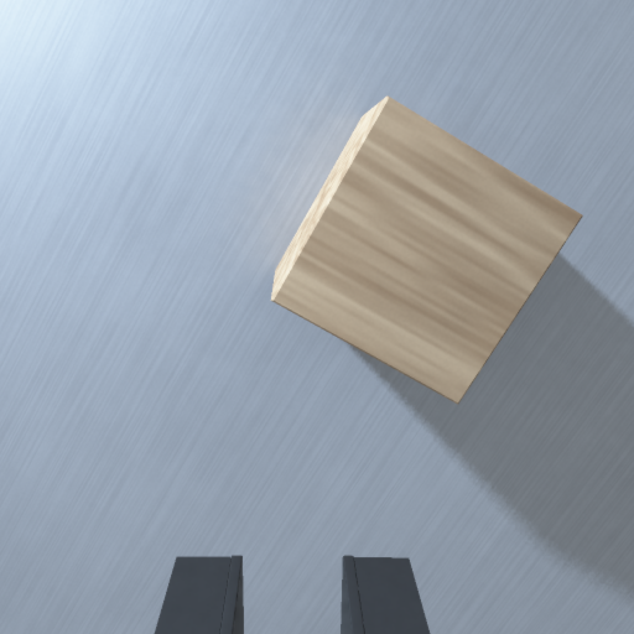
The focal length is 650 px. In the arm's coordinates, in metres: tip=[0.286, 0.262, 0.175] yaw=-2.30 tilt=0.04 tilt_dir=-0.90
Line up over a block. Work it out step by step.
Block: at (420, 249)
Where the gripper would land: (290, 360)
Gap right in the picture ≈ 0.034 m
Gap up in the picture ≈ 0.046 m
Picture right, in the arm's axes = (cos(yaw), sin(yaw)) = (cos(-2.30), sin(-2.30)) = (-0.666, -0.746)
Picture up, in the arm's axes = (-sin(yaw), cos(yaw)) = (0.746, -0.666)
Move = gap right · picture right + gap up · picture up = 0.034 · (-0.666, -0.746) + 0.046 · (0.746, -0.666) = (0.012, -0.056) m
Target = tip + move = (0.286, 0.262) + (0.012, -0.056) = (0.298, 0.206) m
Distance to move = √(0.012² + (-0.056)²) = 0.057 m
Lined up to begin with (within 0.02 m)? 0.057 ≥ 0.02, so no
